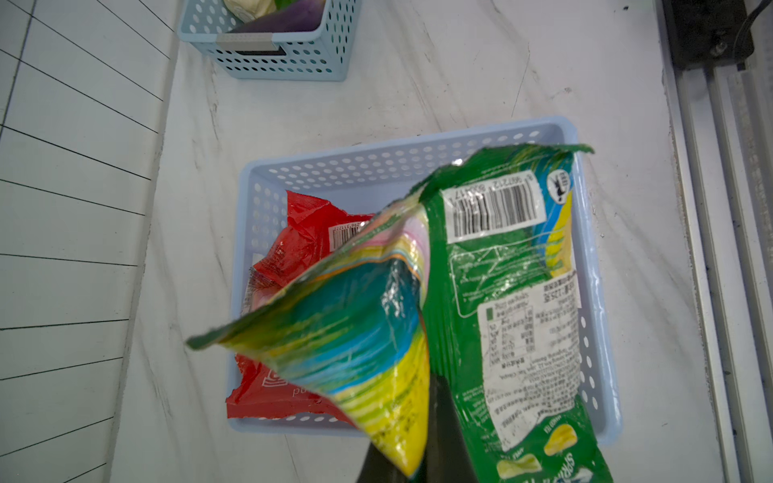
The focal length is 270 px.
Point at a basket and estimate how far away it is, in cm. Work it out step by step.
Position in the image: (296, 56)
Endpoints: (182, 40), (353, 40)
Size in pixels = 353 - 182 = 171 px
True size ≈ 21.6 cm
Distance from the camera = focal length · true size / size in pixels = 270 · 21.6 / 171 = 34.1 cm
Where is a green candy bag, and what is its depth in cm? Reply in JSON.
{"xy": [503, 296], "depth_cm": 9.3}
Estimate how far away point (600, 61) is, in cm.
32.2
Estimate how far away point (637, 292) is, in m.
0.281
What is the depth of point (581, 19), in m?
0.334
